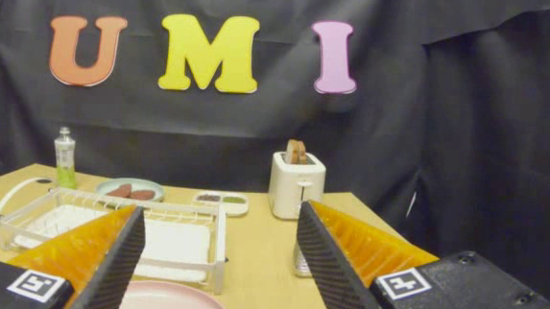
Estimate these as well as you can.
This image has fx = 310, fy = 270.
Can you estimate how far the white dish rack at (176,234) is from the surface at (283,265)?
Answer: 237 millimeters
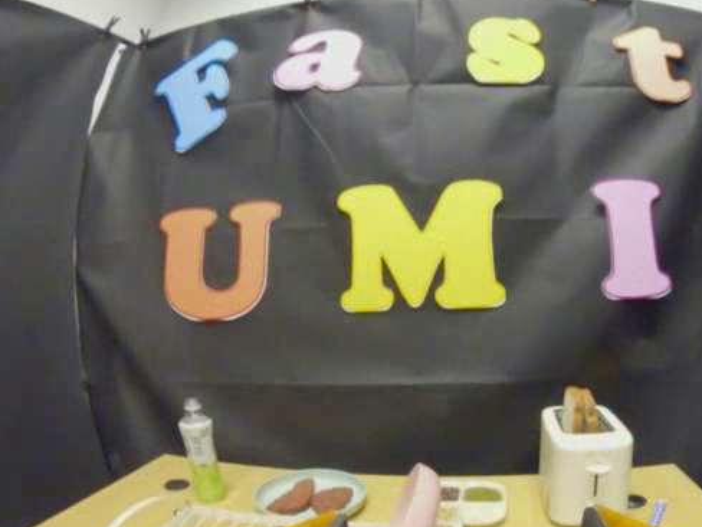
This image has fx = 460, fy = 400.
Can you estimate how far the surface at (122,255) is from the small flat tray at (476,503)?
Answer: 1025 millimeters
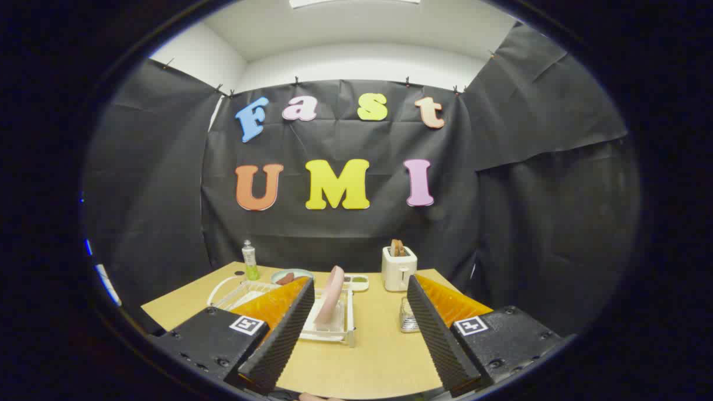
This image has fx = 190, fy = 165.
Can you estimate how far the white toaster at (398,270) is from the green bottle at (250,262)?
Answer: 634 millimeters
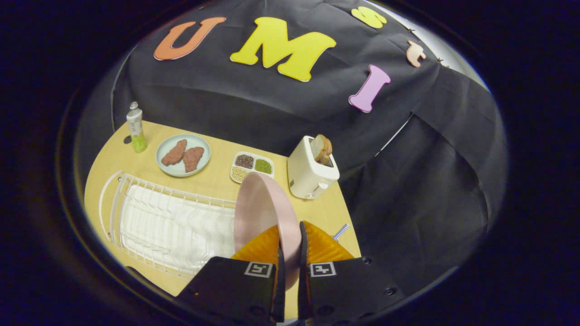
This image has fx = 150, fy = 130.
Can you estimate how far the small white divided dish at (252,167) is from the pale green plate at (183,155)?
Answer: 279 millimeters
